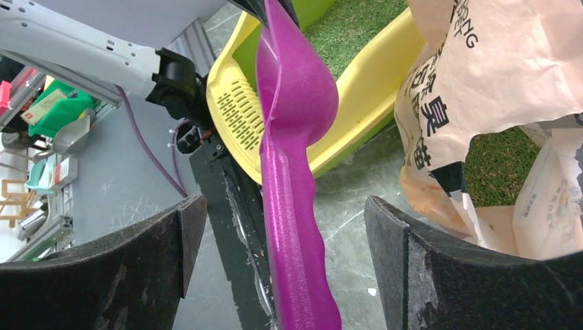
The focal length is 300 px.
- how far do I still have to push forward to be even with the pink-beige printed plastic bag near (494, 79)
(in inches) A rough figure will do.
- 2 in.
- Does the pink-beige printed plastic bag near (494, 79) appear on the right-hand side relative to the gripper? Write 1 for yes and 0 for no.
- 1
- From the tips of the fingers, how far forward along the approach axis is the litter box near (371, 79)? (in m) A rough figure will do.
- Around 0.19 m forward.
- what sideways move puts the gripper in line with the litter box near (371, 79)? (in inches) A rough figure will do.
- Just about 3 in right.
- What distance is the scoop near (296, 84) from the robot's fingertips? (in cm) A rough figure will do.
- I estimate 6 cm.
